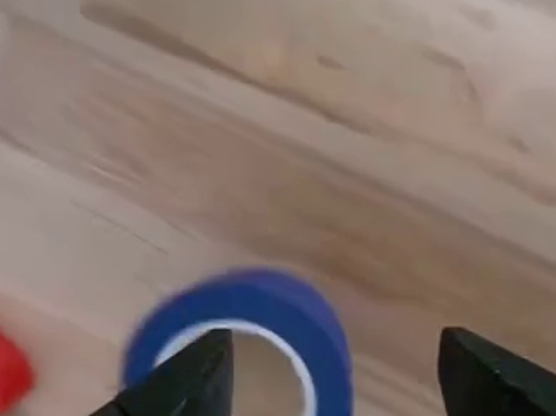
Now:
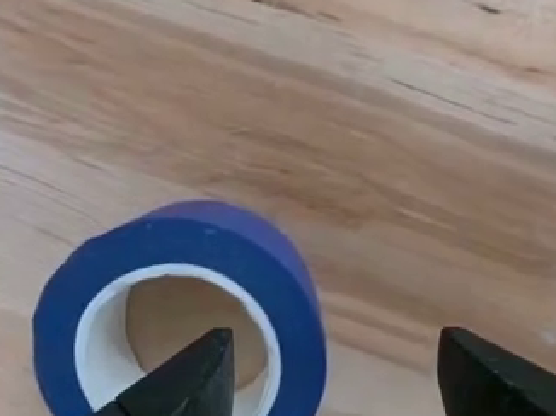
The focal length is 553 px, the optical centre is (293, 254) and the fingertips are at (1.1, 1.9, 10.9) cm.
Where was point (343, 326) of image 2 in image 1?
[368, 384]
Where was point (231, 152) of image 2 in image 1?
[297, 234]
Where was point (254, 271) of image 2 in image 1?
[303, 334]
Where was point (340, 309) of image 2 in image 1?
[368, 370]
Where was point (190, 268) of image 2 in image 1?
[250, 325]
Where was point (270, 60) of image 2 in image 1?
[339, 167]
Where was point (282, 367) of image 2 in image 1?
[316, 414]
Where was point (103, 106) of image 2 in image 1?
[200, 185]
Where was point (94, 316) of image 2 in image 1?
[171, 353]
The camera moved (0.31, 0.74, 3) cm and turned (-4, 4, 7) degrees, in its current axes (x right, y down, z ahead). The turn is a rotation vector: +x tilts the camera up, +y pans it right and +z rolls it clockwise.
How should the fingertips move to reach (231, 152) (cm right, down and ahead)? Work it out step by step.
Match in image 1: (297, 234)
Lens distortion: small
Without the rotation = (297, 234) rotated by (4, -4, -7) degrees = (253, 197)
Disparity in y = 197 − 152 = 45 px
Pixels from centre = 197 − 254 = -57 px
Depth = (focal length × move down − pixels from centre × move ahead) ÷ disparity = (553 × 0.74 − (-57) × 3) ÷ 45 = (409.22 − (-171)) ÷ 45 = 580.22 ÷ 45 = 12.9 cm
Right of the camera = (x − centre x) × depth ÷ focal length = (231 − 293) × 12.9 ÷ 553 = -1.4 cm
Down from the camera = (y − centre y) × depth ÷ focal length = (152 − 254) × 12.9 ÷ 553 = -2.4 cm
From the fingertips = (right, down, depth) − fingertips = (-1.4, -2.4, 12.9) − (1.1, 1.9, 10.9) = (-2.5, -4.3, 2.0) cm
Between the fingers? no
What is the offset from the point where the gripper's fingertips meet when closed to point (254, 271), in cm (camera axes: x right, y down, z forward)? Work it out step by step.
Match in image 1: (303, 334)
Lens distortion: small
Without the rotation = (303, 334) rotated by (4, -4, -7) degrees = (272, 296)
Disparity in y = 296 − 271 = 25 px
Pixels from centre = 296 − 254 = 42 px
Depth = (focal length × move down − pixels from centre × move ahead) ÷ disparity = (553 × 0.74 − 42 × 3) ÷ 25 = (409.22 − 126) ÷ 25 = 283.22 ÷ 25 = 11.3 cm
Right of the camera = (x − centre x) × depth ÷ focal length = (254 − 293) × 11.3 ÷ 553 = -0.8 cm
Down from the camera = (y − centre y) × depth ÷ focal length = (271 − 254) × 11.3 ÷ 553 = 0.3 cm
From the fingertips = (right, down, depth) − fingertips = (-0.8, 0.3, 11.3) − (1.1, 1.9, 10.9) = (-1.9, -1.6, 0.4) cm
Between the fingers? maybe
